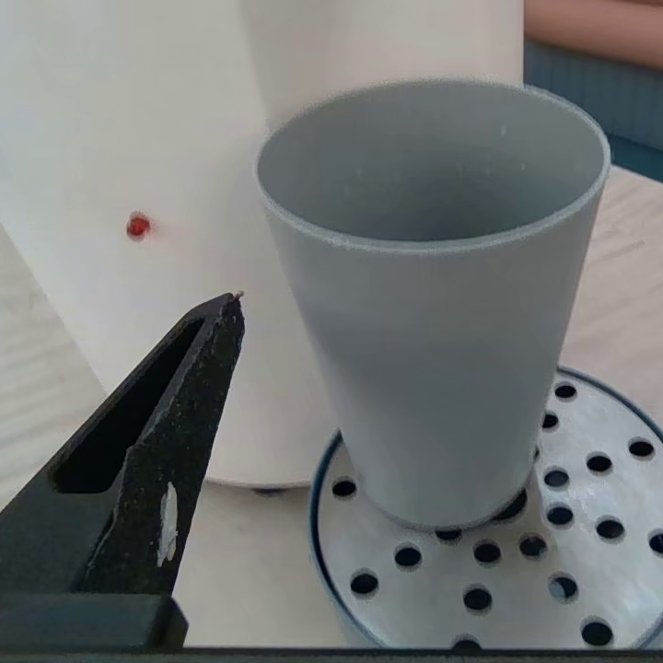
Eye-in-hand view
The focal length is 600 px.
Which way should the wrist camera pan, right or left, to push the round perforated drip tray at (564, 576) out of the image soonest?
Left.

If the image is split into two equal columns numbered 0 and 1 from the right, which holds the cup, column 0 or column 1?
Column 0.

If the image were rotated 180 degrees, which side would the cup be on, right or left?
Left.

One statement says the round perforated drip tray at (564, 576) is right of the image centre; another says it is left. Which should be accepted, the first or the second?
The first.

